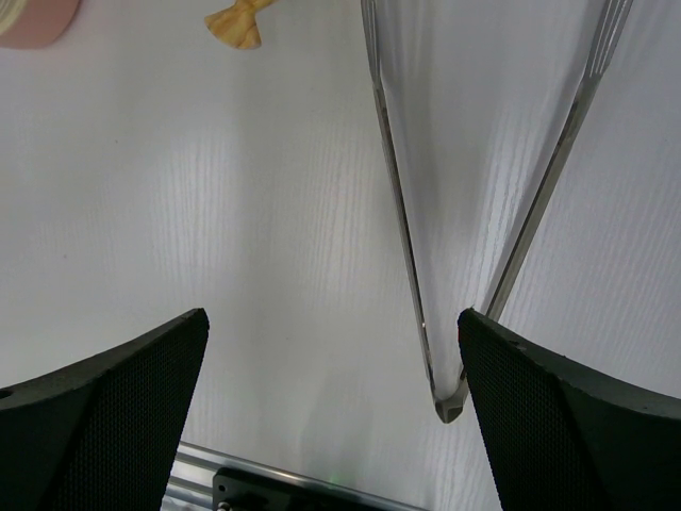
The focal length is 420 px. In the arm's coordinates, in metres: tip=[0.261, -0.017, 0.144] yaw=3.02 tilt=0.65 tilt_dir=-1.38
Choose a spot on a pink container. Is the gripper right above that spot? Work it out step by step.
Pink container: pixel (32, 23)
Where the gripper would land: (379, 239)
Offset right in the image: about -0.220 m
Offset up in the image: about 0.132 m
Image right, in the arm's axes = (cos(yaw), sin(yaw)) = (cos(3.02), sin(3.02)) = (-0.993, 0.121)
Image up, in the arm's axes = (-sin(yaw), cos(yaw)) = (-0.121, -0.993)
Move = offset right * image right + offset up * image up = -0.220 * (-0.993, 0.121) + 0.132 * (-0.121, -0.993) = (0.202, -0.158) m
Target = tip + move = (0.261, -0.017) + (0.202, -0.158) = (0.463, -0.175) m
Distance to move = sqrt(0.202^2 + (-0.158)^2) = 0.256 m
Lined up (within 0.02 m)? 0.256 >= 0.02, so no
